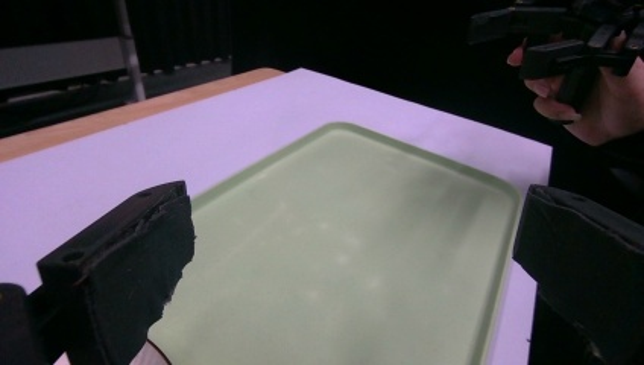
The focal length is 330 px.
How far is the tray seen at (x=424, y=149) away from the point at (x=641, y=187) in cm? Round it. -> 23 cm
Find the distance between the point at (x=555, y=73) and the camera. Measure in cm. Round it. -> 26 cm
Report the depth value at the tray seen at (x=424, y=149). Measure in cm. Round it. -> 44 cm
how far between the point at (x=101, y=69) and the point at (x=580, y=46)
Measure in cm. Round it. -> 181 cm
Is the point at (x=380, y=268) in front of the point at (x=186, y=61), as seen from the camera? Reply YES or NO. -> YES
